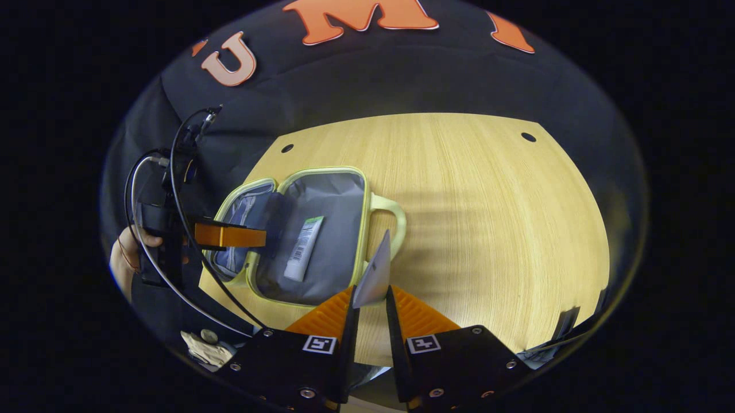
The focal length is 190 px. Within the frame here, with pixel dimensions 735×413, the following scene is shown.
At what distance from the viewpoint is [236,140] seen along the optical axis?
2.163 feet

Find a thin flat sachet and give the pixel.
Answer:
(374, 269)

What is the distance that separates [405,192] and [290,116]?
0.597m

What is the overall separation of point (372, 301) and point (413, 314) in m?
0.036

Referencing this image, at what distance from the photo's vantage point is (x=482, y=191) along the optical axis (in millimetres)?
346

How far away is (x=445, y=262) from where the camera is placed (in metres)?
0.288

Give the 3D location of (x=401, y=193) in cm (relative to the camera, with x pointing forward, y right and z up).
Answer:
(39.8, 7.3, 4.6)

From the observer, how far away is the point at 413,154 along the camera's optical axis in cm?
46.1

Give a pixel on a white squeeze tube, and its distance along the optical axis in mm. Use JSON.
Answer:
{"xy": [303, 248], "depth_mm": 335}

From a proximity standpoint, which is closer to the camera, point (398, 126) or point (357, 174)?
point (357, 174)

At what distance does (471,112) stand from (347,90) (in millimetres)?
440

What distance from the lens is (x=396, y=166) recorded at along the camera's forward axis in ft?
1.473

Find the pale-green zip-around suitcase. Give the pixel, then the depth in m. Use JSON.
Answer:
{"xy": [362, 230], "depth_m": 0.279}

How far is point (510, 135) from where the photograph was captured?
42.5cm

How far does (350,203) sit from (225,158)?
0.785 meters

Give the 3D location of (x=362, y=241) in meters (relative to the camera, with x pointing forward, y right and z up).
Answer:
(0.270, -0.008, -0.049)

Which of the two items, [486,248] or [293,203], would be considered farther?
[293,203]

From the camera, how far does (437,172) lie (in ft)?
1.332

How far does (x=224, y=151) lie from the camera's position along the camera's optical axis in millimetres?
661

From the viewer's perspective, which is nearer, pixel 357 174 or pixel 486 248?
pixel 486 248
